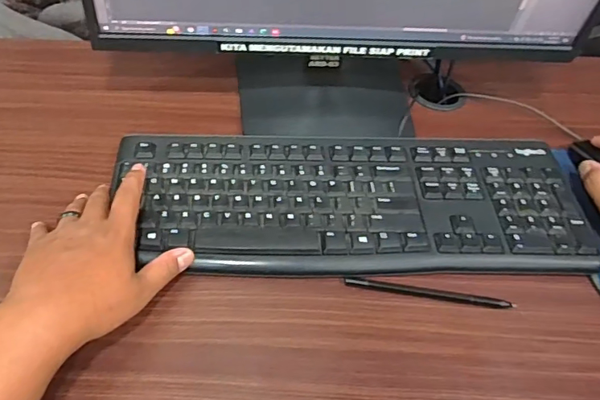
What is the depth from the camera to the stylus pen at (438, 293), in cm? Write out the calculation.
Edge pixels: (342, 280), (513, 306)
Actual size across the view ≈ 14.7 cm
Size in the image = √((513 - 342)² + (306 - 280)²) = 173 px
Focal length ≈ 490 px
Depth = focal length × actual size / size in the image = 490 × 14.7 / 173 = 41.6 cm
